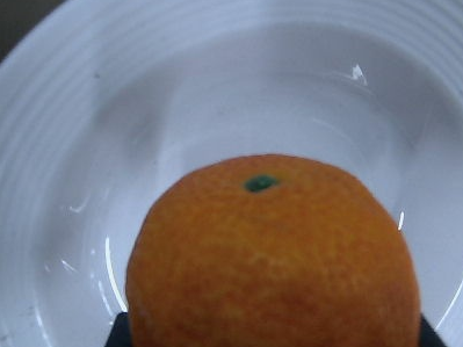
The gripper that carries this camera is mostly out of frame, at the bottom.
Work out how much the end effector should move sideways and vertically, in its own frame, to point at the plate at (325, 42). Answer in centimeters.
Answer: 2.0 cm right, 8.8 cm up
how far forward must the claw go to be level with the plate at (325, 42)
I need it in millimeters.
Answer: 18 mm
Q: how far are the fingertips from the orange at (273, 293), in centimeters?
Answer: 5.8 cm
